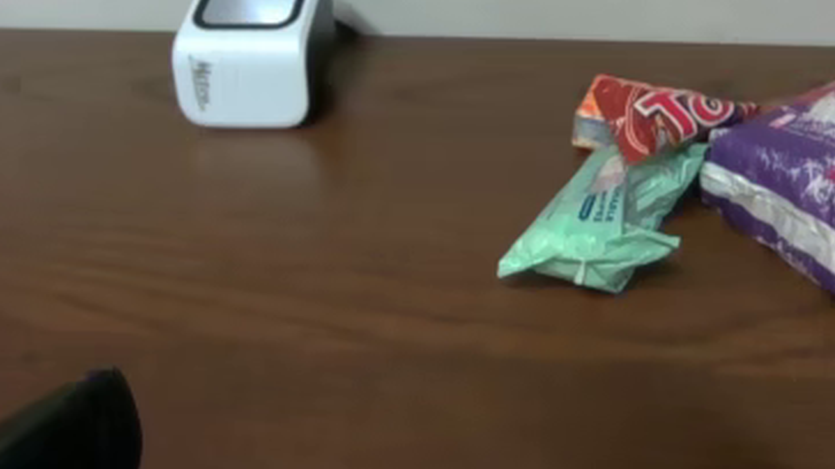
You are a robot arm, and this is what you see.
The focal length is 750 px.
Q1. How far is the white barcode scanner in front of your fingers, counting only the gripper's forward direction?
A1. The approach depth from the fingertips to the white barcode scanner is about 0.393 metres.

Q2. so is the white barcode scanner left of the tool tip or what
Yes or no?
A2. yes

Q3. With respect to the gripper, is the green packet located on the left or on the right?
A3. Measured against the claw, the green packet lies right.

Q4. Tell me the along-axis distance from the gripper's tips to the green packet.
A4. In the gripper's forward direction, the gap from the tips to the green packet measures 0.221 metres.

